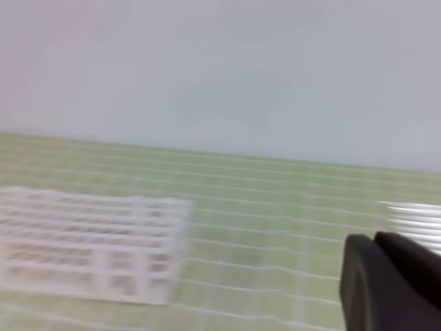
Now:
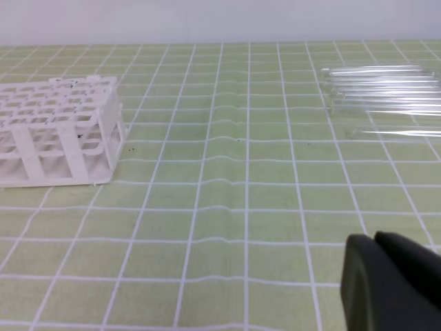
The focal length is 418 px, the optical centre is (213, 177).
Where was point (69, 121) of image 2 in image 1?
[142, 247]
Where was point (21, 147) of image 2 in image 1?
[96, 264]
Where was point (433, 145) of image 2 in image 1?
out of view
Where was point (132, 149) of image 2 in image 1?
[192, 268]
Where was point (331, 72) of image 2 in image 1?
[388, 206]
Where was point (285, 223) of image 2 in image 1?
out of view
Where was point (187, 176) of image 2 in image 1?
[240, 307]
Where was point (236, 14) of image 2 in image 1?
[301, 136]
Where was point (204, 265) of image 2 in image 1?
out of view
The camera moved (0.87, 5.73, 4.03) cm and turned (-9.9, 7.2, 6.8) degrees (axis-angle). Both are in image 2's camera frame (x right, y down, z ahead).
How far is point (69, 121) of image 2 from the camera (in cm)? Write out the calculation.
Match in image 1: (142, 247)
Lens distortion: small
Corrected for the turn = (142, 247) rotated by (9.9, -7.2, -6.8) degrees = (93, 186)
Shift in y = 186 - 121 = 65 px
Pixels from centre = 186 - 177 = 9 px
Depth = (focal length * move down - pixels from centre * move ahead) / shift = (418 * 5.73 - 9 * 4.03) / 65 = (2395.14 - 36.27) / 65 = 2358.87 / 65 = 36.3 cm
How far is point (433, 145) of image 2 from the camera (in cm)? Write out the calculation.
Match in image 1: out of view, so can't triangulate
Depth: about 44.0 cm
